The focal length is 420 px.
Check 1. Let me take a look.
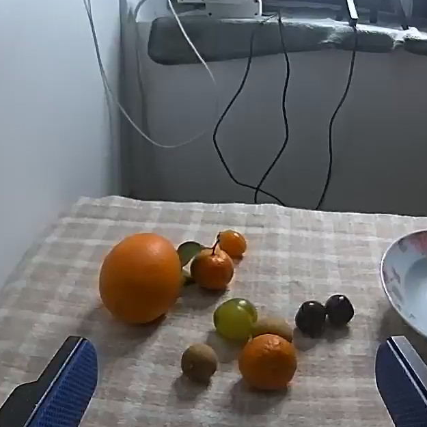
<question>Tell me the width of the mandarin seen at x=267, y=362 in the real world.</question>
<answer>approximately 4.0 cm</answer>
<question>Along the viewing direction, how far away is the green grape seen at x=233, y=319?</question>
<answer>approximately 31.5 cm</answer>
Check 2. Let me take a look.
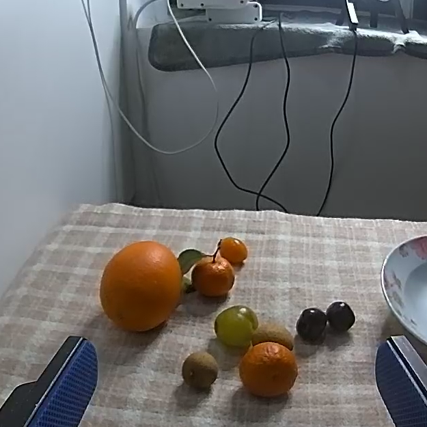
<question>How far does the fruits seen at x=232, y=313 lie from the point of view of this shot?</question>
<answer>approximately 32.1 cm</answer>
